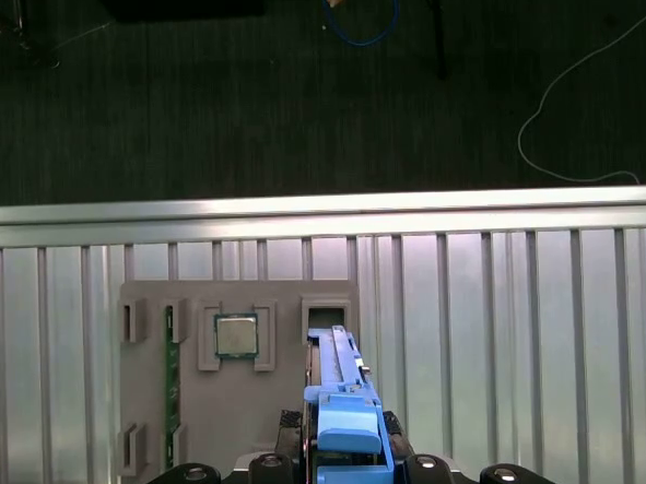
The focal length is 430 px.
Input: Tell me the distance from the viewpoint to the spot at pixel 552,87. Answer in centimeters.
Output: 123.1 centimeters
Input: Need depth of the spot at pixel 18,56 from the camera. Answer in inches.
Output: 46.9 inches
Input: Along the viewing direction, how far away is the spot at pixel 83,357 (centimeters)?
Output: 37.6 centimeters
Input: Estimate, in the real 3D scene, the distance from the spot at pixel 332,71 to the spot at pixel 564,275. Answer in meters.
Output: 0.985 meters
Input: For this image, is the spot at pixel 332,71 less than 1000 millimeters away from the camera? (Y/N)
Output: N
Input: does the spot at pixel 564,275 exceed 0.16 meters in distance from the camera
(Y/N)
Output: Y
